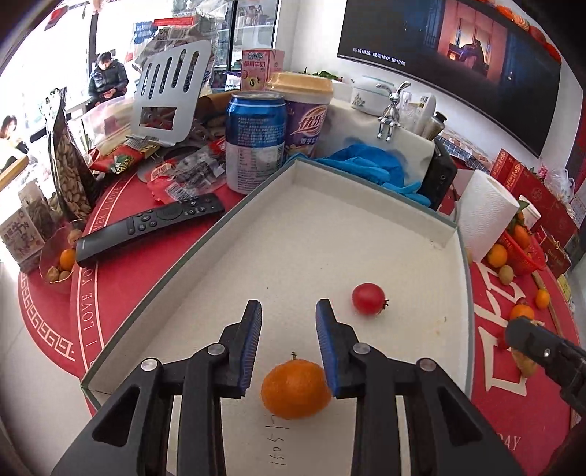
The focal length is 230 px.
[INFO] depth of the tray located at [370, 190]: 23 centimeters
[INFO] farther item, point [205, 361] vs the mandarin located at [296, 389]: The mandarin located at [296, 389]
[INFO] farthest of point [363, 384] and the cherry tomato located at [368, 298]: The cherry tomato located at [368, 298]
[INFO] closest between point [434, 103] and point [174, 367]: Point [174, 367]
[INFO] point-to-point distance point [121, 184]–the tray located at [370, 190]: 33 centimeters
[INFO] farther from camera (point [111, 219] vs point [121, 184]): Point [121, 184]
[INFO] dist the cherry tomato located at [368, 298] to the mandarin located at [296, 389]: 8 centimeters
